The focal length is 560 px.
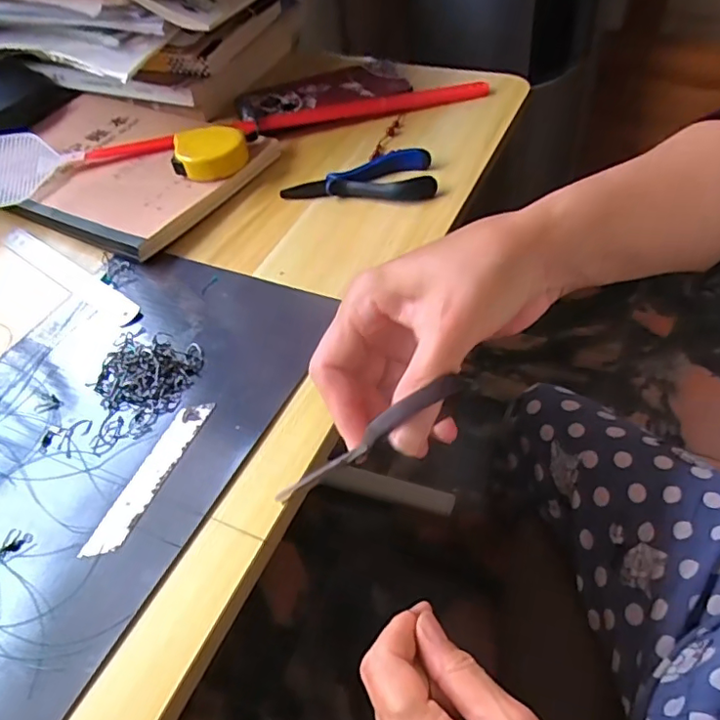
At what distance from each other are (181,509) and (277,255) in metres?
0.206

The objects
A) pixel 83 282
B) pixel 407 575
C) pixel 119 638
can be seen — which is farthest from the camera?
pixel 407 575

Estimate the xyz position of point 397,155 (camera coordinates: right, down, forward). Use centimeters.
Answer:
(3.1, -16.6, 47.1)

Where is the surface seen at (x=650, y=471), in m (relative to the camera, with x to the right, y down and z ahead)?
(0.295, 0.114, 0.551)

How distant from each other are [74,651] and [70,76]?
56.5 centimetres

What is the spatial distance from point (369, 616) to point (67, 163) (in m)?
0.885

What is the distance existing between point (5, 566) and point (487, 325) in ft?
0.870

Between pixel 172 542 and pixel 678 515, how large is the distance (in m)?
0.466

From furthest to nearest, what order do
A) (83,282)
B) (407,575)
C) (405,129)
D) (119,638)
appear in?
(407,575) → (405,129) → (83,282) → (119,638)

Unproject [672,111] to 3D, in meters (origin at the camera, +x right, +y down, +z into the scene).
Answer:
(0.785, -0.618, 1.425)

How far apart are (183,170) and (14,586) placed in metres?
0.335

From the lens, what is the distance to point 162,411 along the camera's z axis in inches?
13.13

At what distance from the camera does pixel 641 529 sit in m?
0.519

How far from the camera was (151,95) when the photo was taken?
55.8 cm

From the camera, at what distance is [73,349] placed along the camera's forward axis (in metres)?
0.374

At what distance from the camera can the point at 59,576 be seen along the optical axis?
0.269m

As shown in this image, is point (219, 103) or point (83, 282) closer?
point (83, 282)

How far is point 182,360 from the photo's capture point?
13.99 inches

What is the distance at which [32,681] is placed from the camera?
0.238m

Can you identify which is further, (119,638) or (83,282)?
(83,282)

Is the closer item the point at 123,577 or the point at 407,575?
the point at 123,577

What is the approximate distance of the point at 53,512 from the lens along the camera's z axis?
0.967 feet

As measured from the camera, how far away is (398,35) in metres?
1.388
